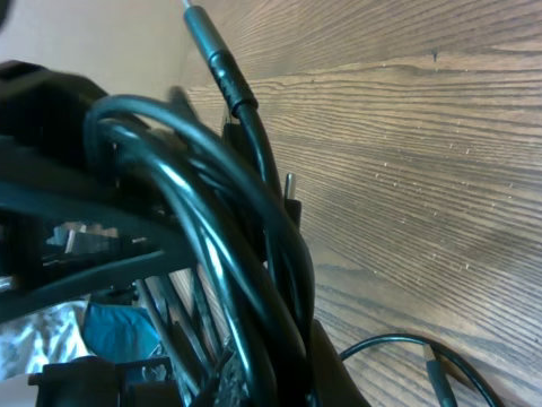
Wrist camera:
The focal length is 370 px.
[request] Between point column 474, row 115 and point column 366, row 115, which is nearer the lens?
[reply] Point column 474, row 115 is nearer.
[request] From where the camera stands, is point column 430, row 80 or point column 462, row 162 closer?
[reply] The closer one is point column 462, row 162.
[request] What's nearer the camera in this picture, point column 269, row 74 or point column 150, row 267?
[reply] Point column 150, row 267 is nearer the lens.
[request] please estimate depth for point column 54, row 213
[reply] Roughly 11.1cm.
[request] I'd like to know the distance between point column 462, row 162 and point column 430, row 80.
[reply] Best guess: 7.0cm.
